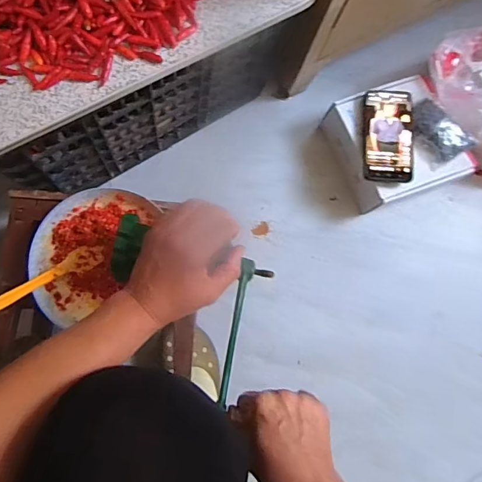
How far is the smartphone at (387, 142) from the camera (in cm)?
74.9
